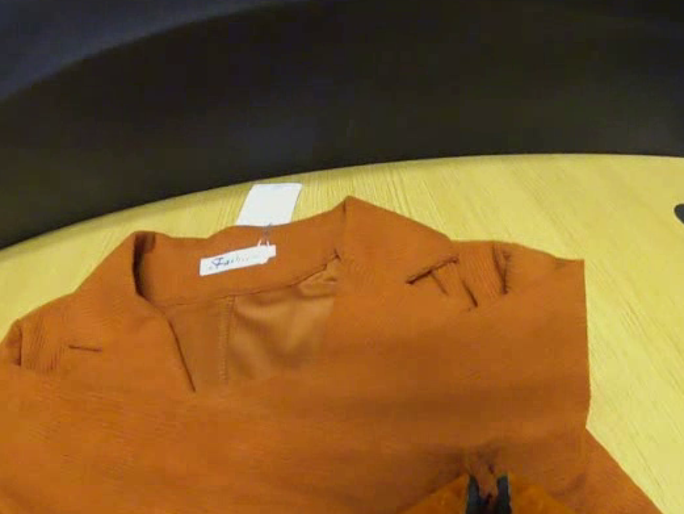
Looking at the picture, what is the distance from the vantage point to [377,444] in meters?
0.18

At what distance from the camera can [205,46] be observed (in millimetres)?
264

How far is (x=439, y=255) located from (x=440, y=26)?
0.674ft

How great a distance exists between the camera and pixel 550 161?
380 mm

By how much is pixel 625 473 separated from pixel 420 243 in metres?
0.20

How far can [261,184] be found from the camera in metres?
0.38

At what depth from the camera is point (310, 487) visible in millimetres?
165

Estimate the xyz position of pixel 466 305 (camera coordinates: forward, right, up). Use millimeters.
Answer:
(236, 72, -32)

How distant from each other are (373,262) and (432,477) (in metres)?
0.15

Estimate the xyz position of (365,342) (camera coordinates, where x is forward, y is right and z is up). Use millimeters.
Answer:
(224, 12, -52)

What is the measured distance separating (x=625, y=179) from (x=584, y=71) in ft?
0.46

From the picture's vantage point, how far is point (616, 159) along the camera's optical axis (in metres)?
0.38

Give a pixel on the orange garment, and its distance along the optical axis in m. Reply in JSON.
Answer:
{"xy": [280, 400], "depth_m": 0.205}

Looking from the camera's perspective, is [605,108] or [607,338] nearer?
[607,338]

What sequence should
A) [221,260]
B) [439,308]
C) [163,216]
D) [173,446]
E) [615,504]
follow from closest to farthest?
1. [615,504]
2. [173,446]
3. [439,308]
4. [221,260]
5. [163,216]

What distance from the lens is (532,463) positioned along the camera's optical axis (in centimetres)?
15.7

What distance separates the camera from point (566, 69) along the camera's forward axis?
11.74 inches
